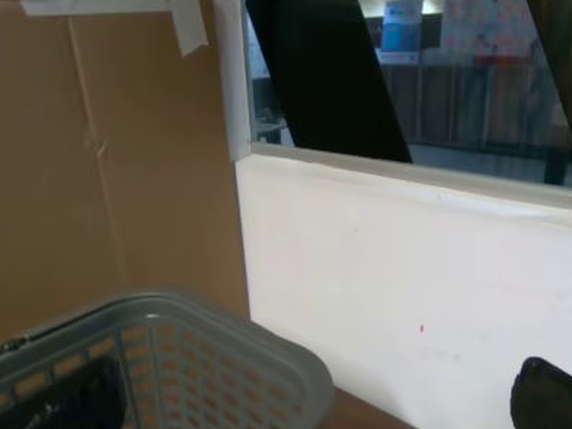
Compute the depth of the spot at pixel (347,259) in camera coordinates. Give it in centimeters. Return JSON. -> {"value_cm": 69.0}
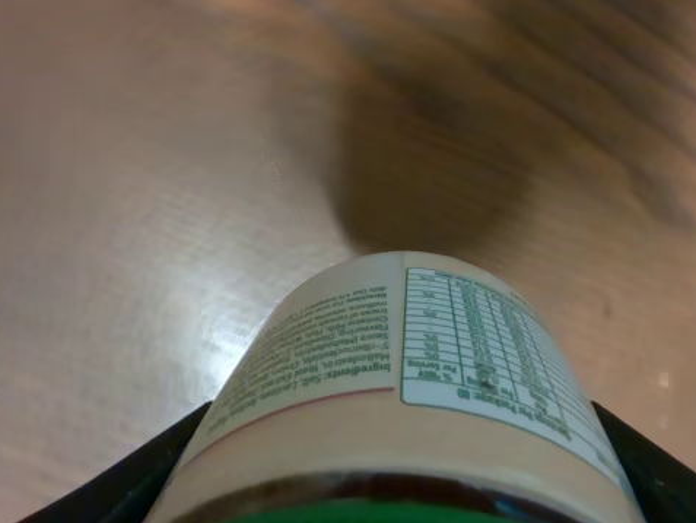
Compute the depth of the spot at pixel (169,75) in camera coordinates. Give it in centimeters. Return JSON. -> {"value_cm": 14.6}
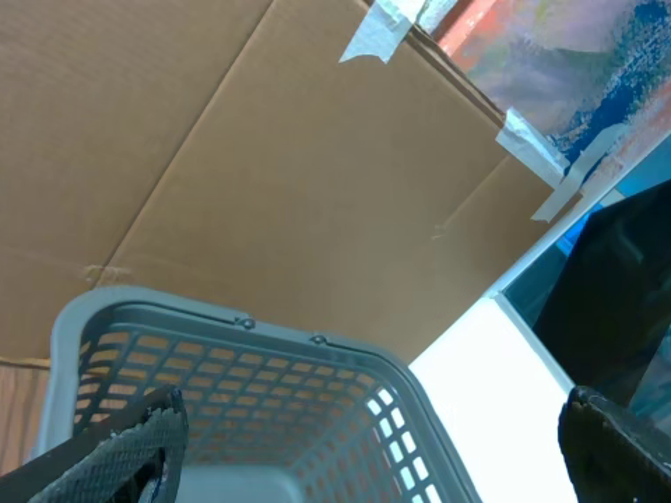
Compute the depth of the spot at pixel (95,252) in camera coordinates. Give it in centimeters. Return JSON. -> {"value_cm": 51.3}
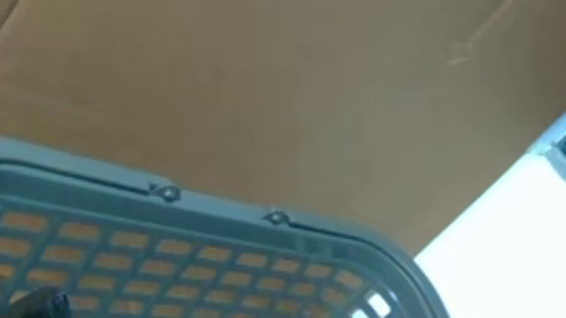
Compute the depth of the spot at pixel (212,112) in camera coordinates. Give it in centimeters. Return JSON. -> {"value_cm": 62.6}
